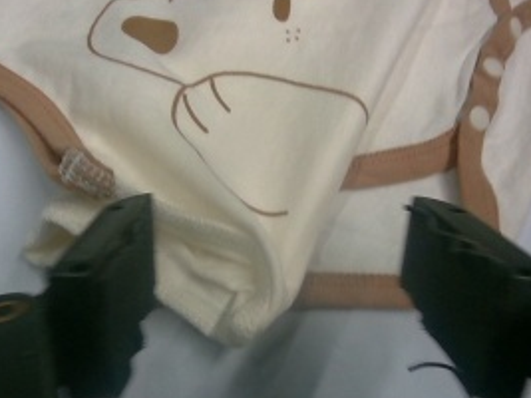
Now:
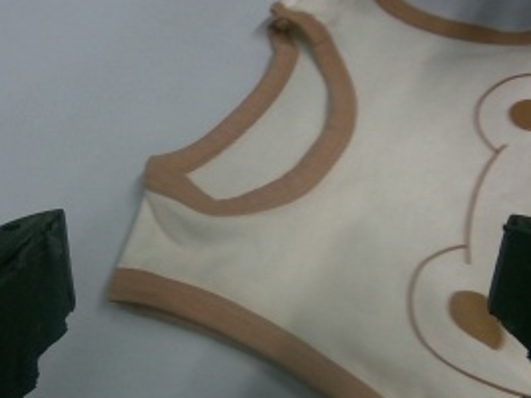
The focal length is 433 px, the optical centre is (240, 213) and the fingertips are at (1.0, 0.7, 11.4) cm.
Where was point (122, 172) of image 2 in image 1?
out of view
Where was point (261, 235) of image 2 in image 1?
out of view
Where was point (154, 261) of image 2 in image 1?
out of view
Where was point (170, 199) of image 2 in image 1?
out of view
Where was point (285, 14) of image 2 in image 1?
out of view
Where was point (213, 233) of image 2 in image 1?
out of view
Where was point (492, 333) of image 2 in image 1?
[164, 45]
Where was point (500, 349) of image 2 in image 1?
[164, 54]
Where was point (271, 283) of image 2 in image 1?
out of view
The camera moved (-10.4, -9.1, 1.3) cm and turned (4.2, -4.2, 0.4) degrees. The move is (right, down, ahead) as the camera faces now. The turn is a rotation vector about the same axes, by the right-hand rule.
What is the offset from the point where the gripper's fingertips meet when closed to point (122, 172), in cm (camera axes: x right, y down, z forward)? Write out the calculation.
Match in image 1: out of view, so can't triangulate
Depth ~ 18.1 cm
Right of the camera = (x - centre x) * depth / focal length = (122 - 240) * 18.1 / 433 = -4.9 cm
Down from the camera = (y - centre y) * depth / focal length = (172 - 213) * 18.1 / 433 = -1.7 cm
Offset = (right, down, depth) - fingertips = (-4.9, -1.7, 18.1) - (1.0, 0.7, 11.4) = (-5.9, -2.4, 6.7) cm
Between the fingers? no
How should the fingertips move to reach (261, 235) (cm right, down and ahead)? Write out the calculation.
Match in image 1: out of view, so can't triangulate
Depth ~ 16.8 cm
Right of the camera = (x - centre x) * depth / focal length = (261 - 240) * 16.8 / 433 = 0.8 cm
Down from the camera = (y - centre y) * depth / focal length = (235 - 213) * 16.8 / 433 = 0.9 cm
Offset = (right, down, depth) - fingertips = (0.8, 0.9, 16.8) - (1.0, 0.7, 11.4) = (-0.2, 0.2, 5.4) cm
Between the fingers? no
